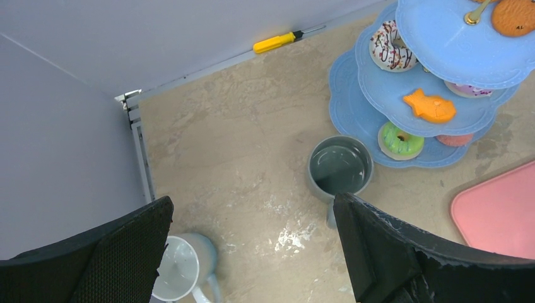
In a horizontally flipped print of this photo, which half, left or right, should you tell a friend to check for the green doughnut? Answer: left
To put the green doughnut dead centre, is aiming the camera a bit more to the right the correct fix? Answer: yes
